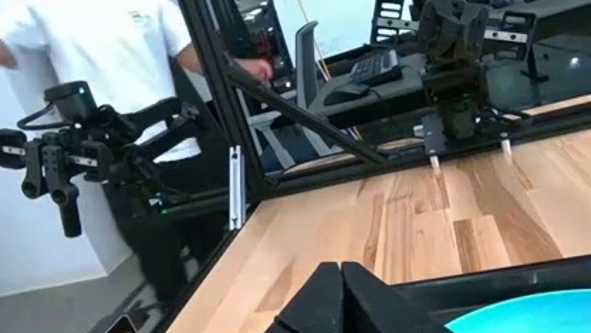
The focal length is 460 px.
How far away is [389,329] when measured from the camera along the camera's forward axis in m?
0.07

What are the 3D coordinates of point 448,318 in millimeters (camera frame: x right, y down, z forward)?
(127, 126, 374)

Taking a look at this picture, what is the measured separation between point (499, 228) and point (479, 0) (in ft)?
0.91

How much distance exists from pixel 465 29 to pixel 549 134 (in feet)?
0.98

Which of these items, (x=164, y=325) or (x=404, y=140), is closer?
(x=164, y=325)

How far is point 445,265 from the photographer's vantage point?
453 millimetres

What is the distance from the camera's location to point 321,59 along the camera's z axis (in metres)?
3.38

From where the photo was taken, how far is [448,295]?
15.24 inches

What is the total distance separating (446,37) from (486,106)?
257 millimetres

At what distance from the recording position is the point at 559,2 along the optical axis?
1113mm

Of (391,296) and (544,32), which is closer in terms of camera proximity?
(391,296)

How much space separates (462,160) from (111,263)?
10.008 feet

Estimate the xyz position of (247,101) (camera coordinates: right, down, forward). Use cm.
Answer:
(-8.1, -11.0, 80.5)

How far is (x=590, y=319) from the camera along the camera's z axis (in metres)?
0.29

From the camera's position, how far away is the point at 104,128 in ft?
2.70

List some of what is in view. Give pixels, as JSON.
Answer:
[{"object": "person", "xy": [107, 30]}]

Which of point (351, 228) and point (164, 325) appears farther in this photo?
point (351, 228)

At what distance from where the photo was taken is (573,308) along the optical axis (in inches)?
11.60
